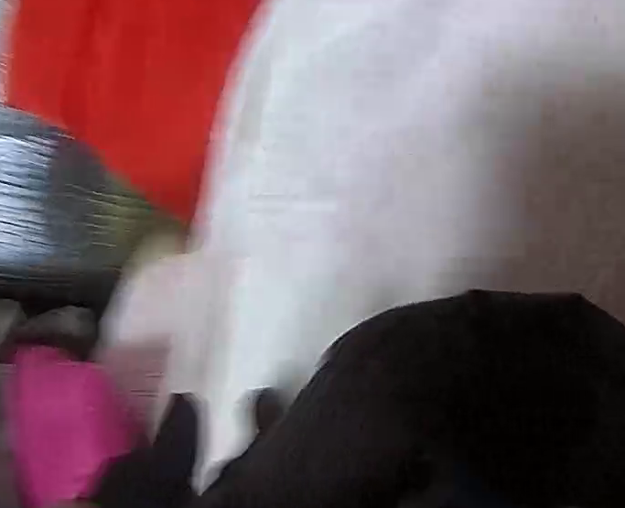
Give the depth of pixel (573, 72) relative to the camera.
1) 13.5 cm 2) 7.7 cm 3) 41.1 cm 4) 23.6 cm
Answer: 1
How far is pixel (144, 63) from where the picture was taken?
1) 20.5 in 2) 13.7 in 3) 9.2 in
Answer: 1
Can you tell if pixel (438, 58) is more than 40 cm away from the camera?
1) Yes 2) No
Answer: 2
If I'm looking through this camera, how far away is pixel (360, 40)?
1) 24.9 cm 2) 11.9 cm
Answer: 1
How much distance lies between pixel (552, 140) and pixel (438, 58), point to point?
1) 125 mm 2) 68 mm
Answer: 2
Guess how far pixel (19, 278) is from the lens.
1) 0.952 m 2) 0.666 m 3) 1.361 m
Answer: 1
